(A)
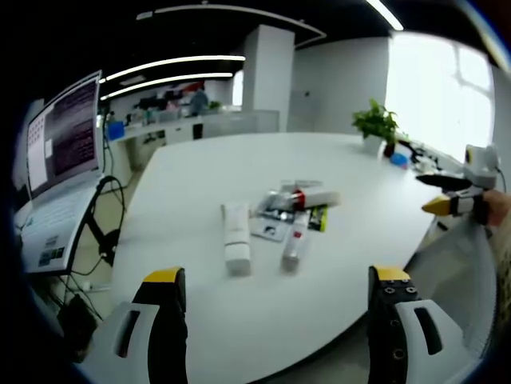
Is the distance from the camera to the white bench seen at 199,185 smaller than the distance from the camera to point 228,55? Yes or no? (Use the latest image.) yes
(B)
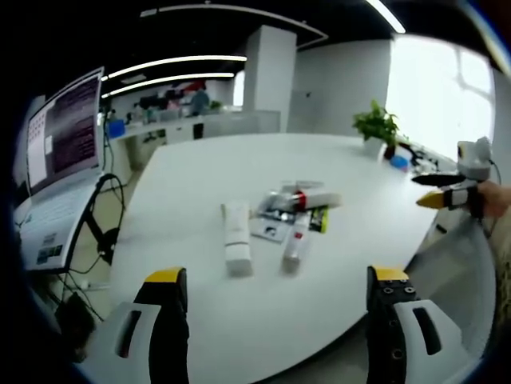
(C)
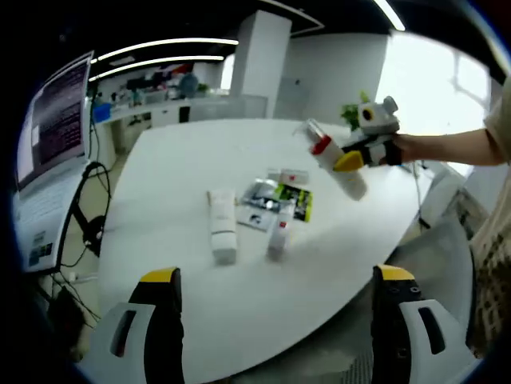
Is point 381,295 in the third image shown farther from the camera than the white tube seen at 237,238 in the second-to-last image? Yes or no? no
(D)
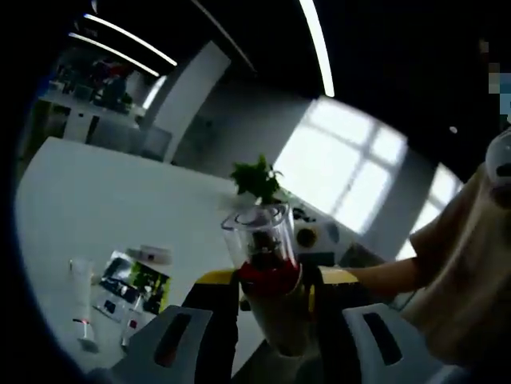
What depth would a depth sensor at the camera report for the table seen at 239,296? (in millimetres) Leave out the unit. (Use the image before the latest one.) 205
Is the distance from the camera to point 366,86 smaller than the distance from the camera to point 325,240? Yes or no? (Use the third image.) no
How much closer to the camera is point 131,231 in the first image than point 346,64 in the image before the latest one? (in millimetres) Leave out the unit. 1623
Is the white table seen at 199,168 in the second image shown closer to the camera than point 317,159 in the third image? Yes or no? no
